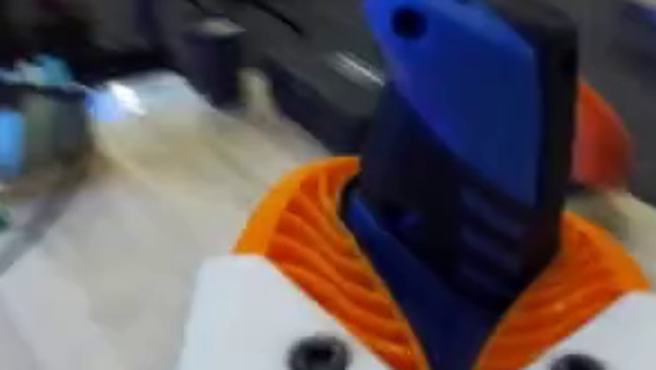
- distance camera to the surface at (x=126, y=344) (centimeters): 68.0
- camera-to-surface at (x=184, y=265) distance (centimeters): 76.2
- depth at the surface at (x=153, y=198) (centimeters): 86.1
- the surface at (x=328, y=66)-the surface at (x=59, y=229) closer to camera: surface at (x=59, y=229)
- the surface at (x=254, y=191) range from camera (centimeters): 85.8
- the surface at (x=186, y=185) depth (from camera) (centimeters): 87.8
